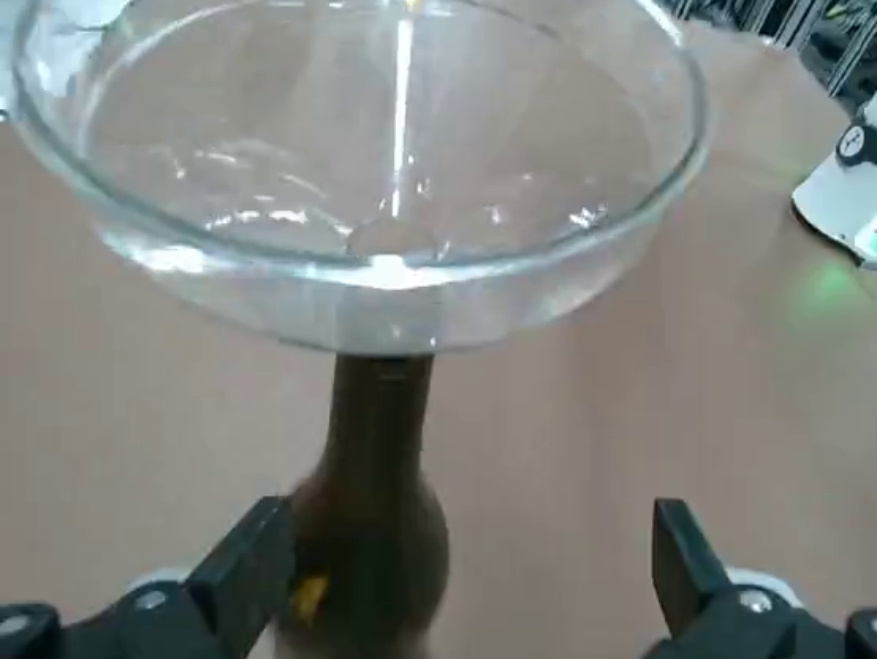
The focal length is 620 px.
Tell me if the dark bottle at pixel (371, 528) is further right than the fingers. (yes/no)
No.
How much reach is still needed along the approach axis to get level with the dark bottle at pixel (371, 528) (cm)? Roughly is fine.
Approximately 7 cm.
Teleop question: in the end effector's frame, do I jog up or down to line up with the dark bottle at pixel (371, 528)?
Down.
